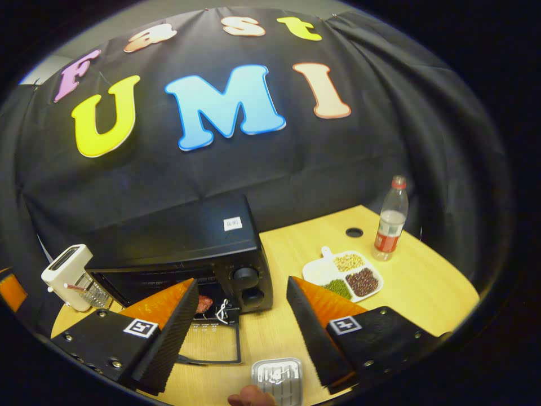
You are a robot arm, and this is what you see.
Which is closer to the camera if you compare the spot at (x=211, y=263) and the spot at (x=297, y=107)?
The spot at (x=211, y=263)
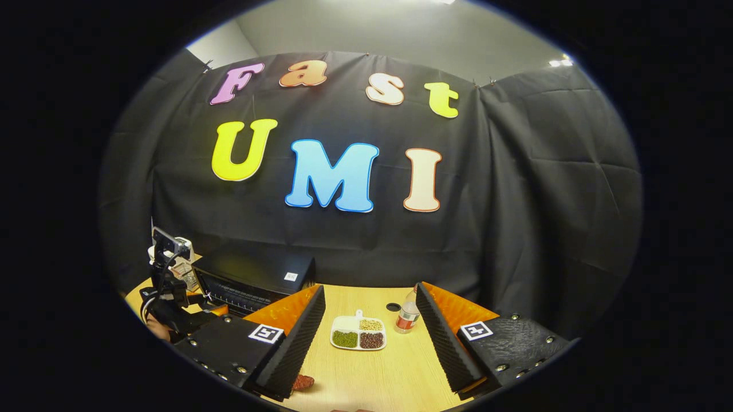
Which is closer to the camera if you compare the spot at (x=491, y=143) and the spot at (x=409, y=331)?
The spot at (x=409, y=331)
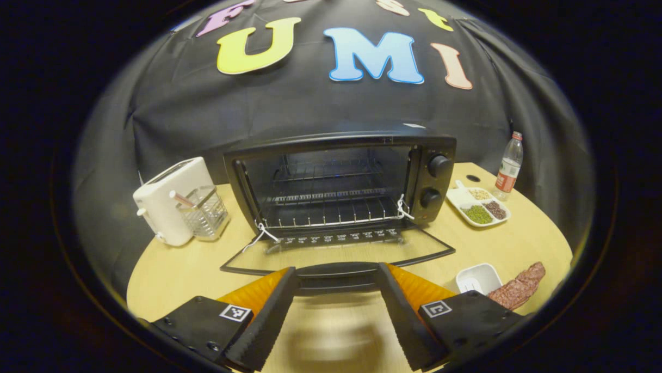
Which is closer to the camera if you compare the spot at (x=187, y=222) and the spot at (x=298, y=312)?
The spot at (x=298, y=312)
